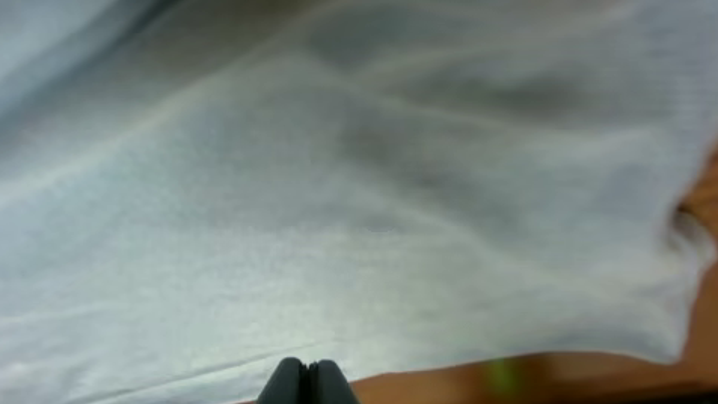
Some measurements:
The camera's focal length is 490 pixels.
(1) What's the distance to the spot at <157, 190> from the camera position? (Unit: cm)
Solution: 14.3 centimetres from the camera.
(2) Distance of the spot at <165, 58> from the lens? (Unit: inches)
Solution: I'd estimate 4.4 inches.
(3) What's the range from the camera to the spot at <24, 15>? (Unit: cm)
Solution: 10.0 centimetres.
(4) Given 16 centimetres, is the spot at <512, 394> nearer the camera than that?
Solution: No
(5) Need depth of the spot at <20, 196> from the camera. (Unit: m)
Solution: It's 0.140 metres away.
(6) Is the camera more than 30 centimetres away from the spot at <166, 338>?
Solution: No
